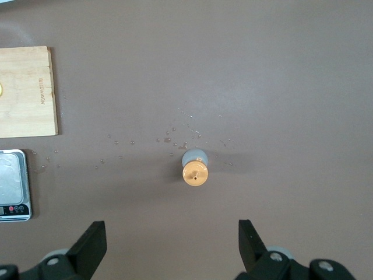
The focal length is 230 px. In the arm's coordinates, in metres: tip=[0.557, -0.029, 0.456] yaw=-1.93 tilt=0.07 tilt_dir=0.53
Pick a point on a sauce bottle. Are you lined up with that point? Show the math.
Sauce bottle: at (195, 168)
Where the gripper would land: (190, 150)
Gap right in the image ≈ 0.012 m
Gap up in the image ≈ -0.020 m
Image right, in the arm's axes = (cos(yaw), sin(yaw)) = (cos(-1.93), sin(-1.93)) = (-0.352, -0.936)
Image up, in the arm's axes = (-sin(yaw), cos(yaw)) = (0.936, -0.352)
Move = gap right × image right + gap up × image up = 0.012 × (-0.352, -0.936) + (-0.020) × (0.936, -0.352) = (-0.023, -0.004) m
New position = tip + move = (0.557, -0.029) + (-0.023, -0.004) = (0.534, -0.033) m
Distance to move = √((-0.023)² + (-0.004)²) = 0.023 m
Lined up (within 0.02 m)? 0.023 ≥ 0.02, so no
